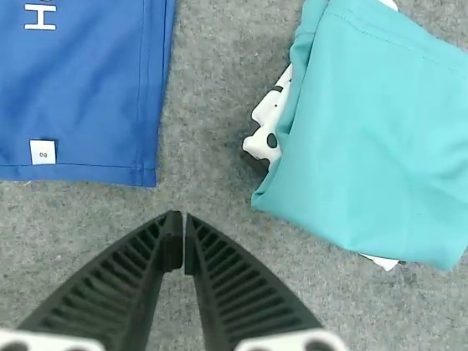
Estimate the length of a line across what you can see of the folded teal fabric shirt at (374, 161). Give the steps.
Real size ~ 16.1 cm
Edges: (352, 250), (411, 21)
Size in pixels = sqrt((411 - 352)**2 + (250 - 21)**2) = 236 px
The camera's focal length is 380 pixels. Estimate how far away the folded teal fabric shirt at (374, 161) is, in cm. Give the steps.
Depth = focal length * real size / size in pixels = 380 * 16.1 / 236 = 25.9 cm
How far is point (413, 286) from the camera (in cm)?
31.7
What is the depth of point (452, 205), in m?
0.257
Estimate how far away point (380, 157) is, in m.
0.252
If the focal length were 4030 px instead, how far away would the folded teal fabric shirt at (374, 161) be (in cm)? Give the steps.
Depth = focal length * real size / size in pixels = 4030 * 16.1 / 236 = 274.9 cm
